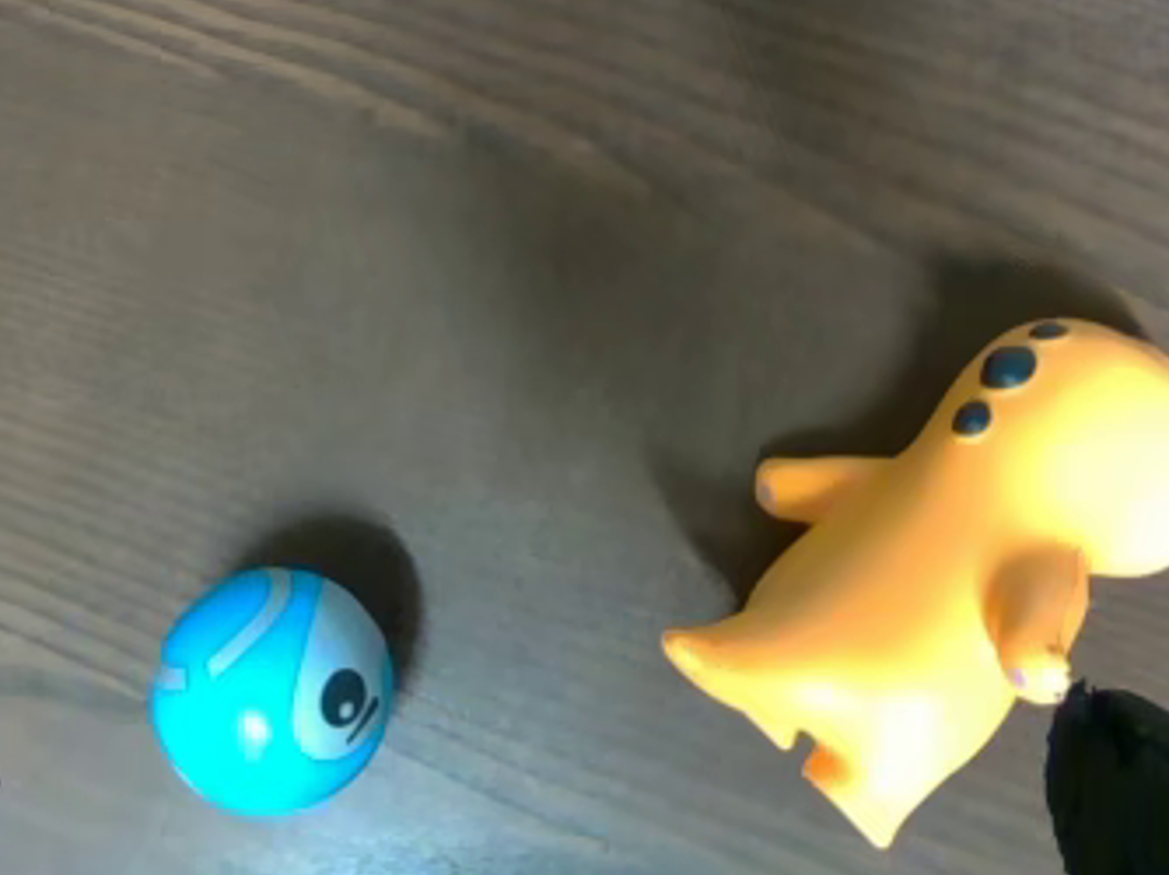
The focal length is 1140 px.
Prompt: With the camera looking straight north, which compass direction, west or east, leads from the yellow dinosaur toy toward the blue ball?
Response: West

Prompt: Which side of the blue ball, right or left, should a spoon go if it must sit between the blue ball and the yellow dinosaur toy in the picture?
Response: Right

